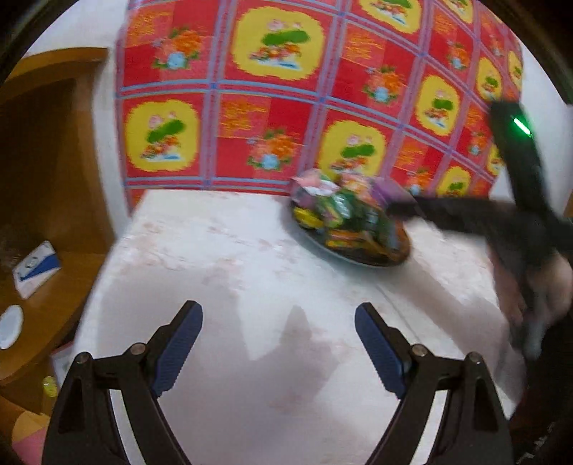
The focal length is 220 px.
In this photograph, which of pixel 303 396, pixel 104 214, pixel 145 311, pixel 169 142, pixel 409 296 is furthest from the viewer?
pixel 104 214

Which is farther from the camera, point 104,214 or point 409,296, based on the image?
point 104,214

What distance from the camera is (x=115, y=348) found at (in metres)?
0.113

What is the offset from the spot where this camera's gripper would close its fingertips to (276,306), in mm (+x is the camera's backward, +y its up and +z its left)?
(-47, -17, 1)

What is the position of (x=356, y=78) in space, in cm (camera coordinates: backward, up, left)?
(-22.9, 23.3, -11.1)

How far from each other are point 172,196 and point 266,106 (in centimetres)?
17.8

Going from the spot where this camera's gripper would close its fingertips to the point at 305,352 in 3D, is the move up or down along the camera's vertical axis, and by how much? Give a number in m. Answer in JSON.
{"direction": "down", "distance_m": 0.047}

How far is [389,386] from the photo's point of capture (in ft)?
0.207

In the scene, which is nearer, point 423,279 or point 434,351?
point 434,351

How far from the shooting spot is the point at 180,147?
26.9 centimetres

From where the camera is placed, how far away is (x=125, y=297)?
0.148 meters

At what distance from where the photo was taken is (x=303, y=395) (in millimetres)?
122

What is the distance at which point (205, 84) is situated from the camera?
216mm

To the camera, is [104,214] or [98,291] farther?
[104,214]

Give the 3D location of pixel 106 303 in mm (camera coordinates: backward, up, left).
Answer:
(-138, -50, 143)

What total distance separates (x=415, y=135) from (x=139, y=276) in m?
0.444

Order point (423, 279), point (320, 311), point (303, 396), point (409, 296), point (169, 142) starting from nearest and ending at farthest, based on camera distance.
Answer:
1. point (303, 396)
2. point (320, 311)
3. point (409, 296)
4. point (423, 279)
5. point (169, 142)

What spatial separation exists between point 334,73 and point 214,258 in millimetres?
281

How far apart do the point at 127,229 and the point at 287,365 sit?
0.229 meters

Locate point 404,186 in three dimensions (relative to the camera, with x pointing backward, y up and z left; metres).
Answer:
(-0.364, 0.112, -0.246)

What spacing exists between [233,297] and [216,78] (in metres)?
0.262

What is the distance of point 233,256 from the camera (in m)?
0.212

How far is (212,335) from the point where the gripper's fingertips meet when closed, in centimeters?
5.9

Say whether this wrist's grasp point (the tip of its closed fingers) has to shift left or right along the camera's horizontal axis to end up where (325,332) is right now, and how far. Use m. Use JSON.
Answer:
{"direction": "right", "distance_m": 0.039}

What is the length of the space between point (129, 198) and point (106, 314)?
244 mm

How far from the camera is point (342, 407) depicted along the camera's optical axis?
11.7 centimetres

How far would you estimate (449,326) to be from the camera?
0.180 meters
